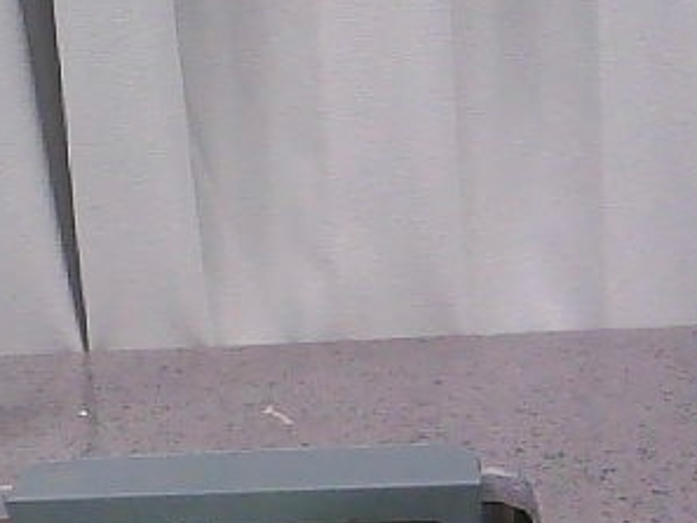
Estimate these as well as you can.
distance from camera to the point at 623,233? 633mm from the camera.
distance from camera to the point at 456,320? 644mm from the camera.
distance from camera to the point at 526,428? 514mm from the camera.
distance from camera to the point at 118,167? 619mm from the camera.
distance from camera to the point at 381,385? 573mm from the camera.
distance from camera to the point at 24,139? 619mm from the camera.
